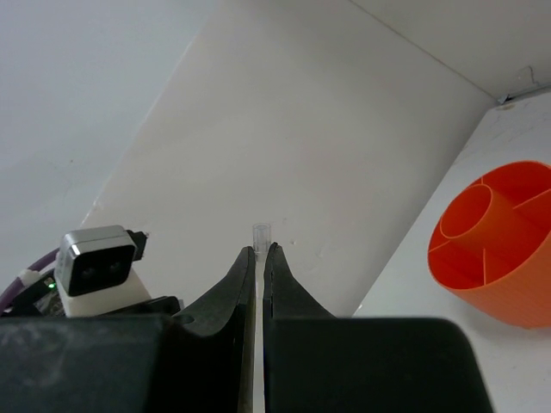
**Question:** Quick one: depth of point (331, 301) (centimetres)?
**Answer:** 69.9

**Question:** Which is closest to the camera between point (479, 25) and point (194, 91)?
**Answer:** point (479, 25)

**Question:** Distance, point (428, 172) to point (479, 25) (centimetres)?
**Answer:** 26.6

**Question:** Please report the distance between the lens and point (34, 19). I need it in centimetres.
**Answer:** 64.2

**Question:** Depth reading at point (1, 279) (centimetres)?
**Answer:** 67.6

**Question:** Tell me how far into the scene point (428, 172) sits, measured from the camera. I need it in centimetres.
**Answer:** 68.3

**Question:** What's the z-distance of point (141, 227) from the camera (centimetres)?
**Answer:** 67.6

